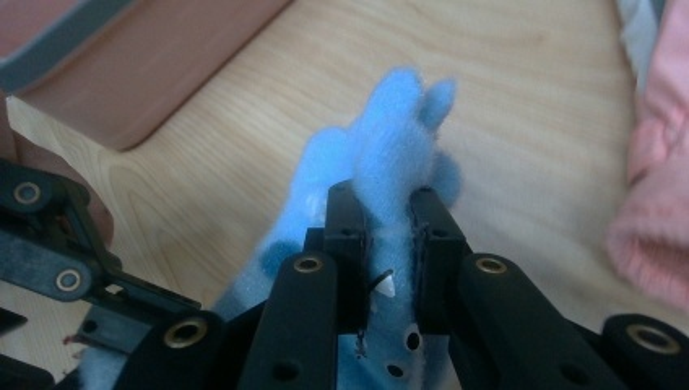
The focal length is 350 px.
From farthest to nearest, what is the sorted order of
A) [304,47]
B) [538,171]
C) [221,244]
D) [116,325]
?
[304,47], [221,244], [538,171], [116,325]

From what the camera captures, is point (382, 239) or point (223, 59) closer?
point (382, 239)

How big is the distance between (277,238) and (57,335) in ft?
0.641

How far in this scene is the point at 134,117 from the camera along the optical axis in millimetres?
250

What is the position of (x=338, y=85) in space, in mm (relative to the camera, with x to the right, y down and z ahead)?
(-3, -71, 229)

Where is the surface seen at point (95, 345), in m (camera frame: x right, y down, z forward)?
(-0.053, 0.032, 0.075)

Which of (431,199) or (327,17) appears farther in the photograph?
(327,17)

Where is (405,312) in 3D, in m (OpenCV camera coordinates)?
(0.014, 0.027, 0.080)

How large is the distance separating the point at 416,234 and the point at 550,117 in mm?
130

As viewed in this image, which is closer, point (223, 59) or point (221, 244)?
point (221, 244)

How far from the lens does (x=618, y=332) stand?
0.055 m

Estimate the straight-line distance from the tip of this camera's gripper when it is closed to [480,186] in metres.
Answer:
0.077

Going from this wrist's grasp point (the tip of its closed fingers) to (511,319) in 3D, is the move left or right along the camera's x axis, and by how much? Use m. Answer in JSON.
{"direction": "right", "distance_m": 0.018}

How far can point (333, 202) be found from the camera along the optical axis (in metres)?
0.089

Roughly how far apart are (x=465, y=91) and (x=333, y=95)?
3.16 inches

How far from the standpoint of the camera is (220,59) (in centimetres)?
27.3

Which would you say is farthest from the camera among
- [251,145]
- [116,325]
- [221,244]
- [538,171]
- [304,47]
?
[304,47]

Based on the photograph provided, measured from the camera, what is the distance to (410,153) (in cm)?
9.1

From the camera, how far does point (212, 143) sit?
0.241 meters

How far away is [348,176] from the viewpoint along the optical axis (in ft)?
0.328

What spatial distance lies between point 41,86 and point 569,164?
28.4cm

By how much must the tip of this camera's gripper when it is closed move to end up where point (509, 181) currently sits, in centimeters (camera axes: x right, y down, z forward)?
(6.7, -1.3, 5.0)

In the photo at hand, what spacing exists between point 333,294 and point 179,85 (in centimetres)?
25.3

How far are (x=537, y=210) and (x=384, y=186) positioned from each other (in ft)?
0.323

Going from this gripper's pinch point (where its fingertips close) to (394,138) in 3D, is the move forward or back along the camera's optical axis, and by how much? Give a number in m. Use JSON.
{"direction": "back", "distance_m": 0.024}

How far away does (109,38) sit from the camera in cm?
21.2

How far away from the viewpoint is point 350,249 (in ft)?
0.247
